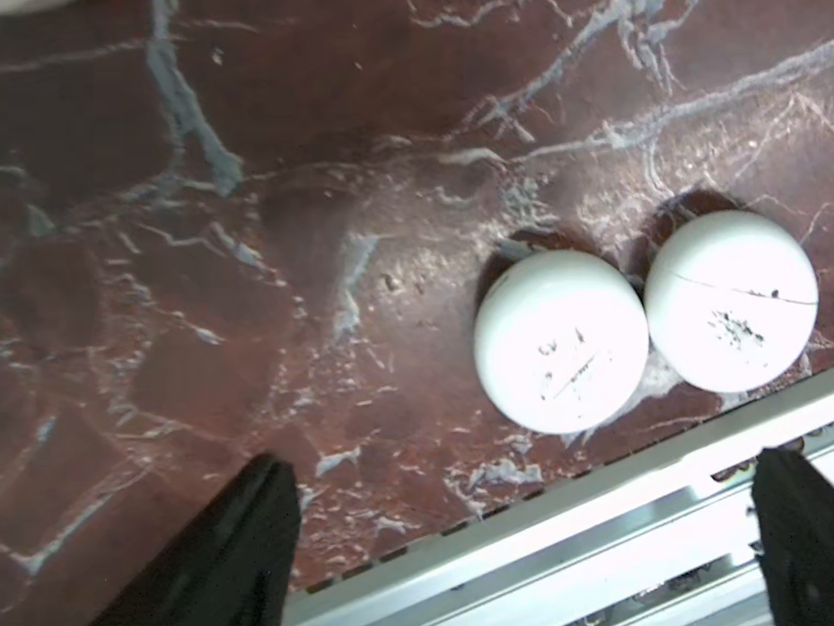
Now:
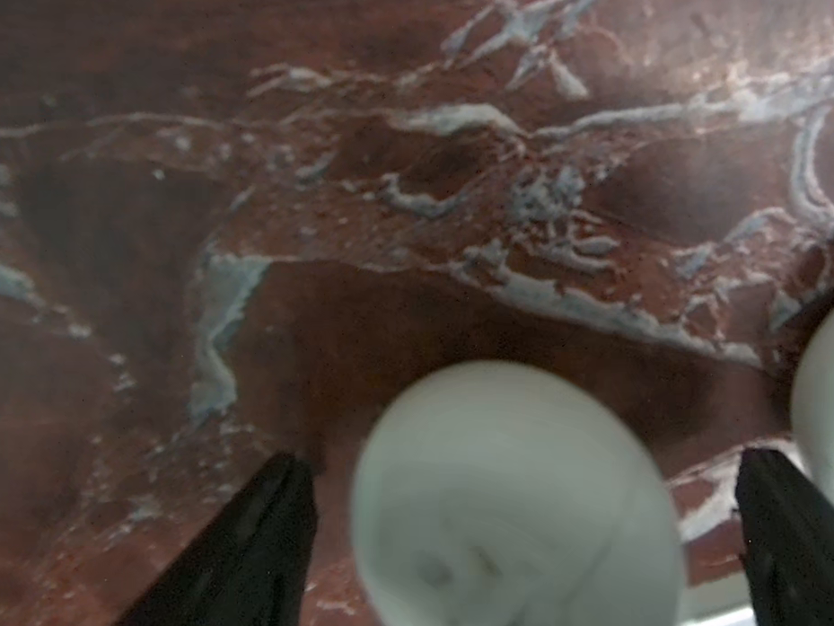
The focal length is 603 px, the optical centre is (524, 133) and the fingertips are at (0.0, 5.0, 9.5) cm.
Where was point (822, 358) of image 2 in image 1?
[652, 274]
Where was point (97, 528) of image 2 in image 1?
[277, 412]
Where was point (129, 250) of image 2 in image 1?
[310, 235]
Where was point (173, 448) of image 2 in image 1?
[324, 355]
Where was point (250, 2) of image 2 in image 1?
[375, 107]
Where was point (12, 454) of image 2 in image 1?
[236, 363]
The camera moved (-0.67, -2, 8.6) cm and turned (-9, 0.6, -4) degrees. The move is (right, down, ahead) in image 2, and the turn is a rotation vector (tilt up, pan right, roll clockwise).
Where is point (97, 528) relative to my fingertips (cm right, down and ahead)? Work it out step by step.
In image 1: (277, 412)
Lens distortion: small
With the camera's turn undone = (277, 412) rotated by (9, -0.6, 4) degrees = (269, 288)
Shift in y = 288 − 528 = -240 px
Pixels from centre = 288 − 133 = 155 px
Depth = (focal length × move down − pixels from centre × move ahead) / shift = (603 × (-2) − 155 × 8.6) / (-240) = (-1206 − 1333) / (-240) = -2539 / (-240) = 10.6 cm
Right of the camera ≈ -7.5 cm
Down from the camera ≈ 6.5 cm
From the fingertips = (right, down, depth) − fingertips = (-7.5, 6.5, 10.6) − (0.0, 5.0, 9.5) = (-7.5, 1.5, 1.1) cm
Between the fingers? no
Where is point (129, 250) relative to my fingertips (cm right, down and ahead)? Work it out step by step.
In image 1: (310, 235)
Lens distortion: small
With the camera's turn undone = (310, 235) rotated by (9, -0.6, 4) degrees = (302, 124)
Shift in x = 302 − 129 = 173 px
Pixels from centre = 302 − 524 = -222 px
Depth = (focal length × move right − pixels from centre × move ahead) / shift = (603 × (-0.67) − (-222) × 8.6) / 173 = (-404.01 − (-1909.2)) / 173 = 1505.19 / 173 = 8.7 cm
Right of the camera = (x − centre x) × depth / focal length = (129 − 524) × 8.7 / 603 = -5.7 cm
Down from the camera = (y − centre y) × depth / focal length = (250 − 133) × 8.7 / 603 = 1.7 cm
From the fingertips = (right, down, depth) − fingertips = (-5.7, 1.7, 8.7) − (0.0, 5.0, 9.5) = (-5.7, -3.3, -0.8) cm
Between the fingers? no
